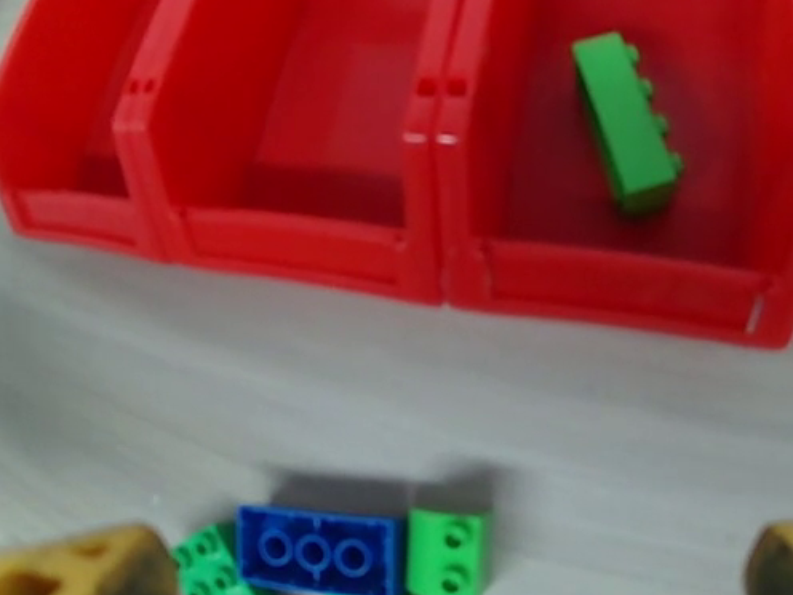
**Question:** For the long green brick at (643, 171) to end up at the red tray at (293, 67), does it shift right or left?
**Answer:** Left.

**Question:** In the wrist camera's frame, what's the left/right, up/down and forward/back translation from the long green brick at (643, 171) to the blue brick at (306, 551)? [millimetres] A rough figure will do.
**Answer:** 121 mm left / 140 mm down / 2 mm forward.

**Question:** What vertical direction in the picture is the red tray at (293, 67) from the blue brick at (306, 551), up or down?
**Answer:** Up.

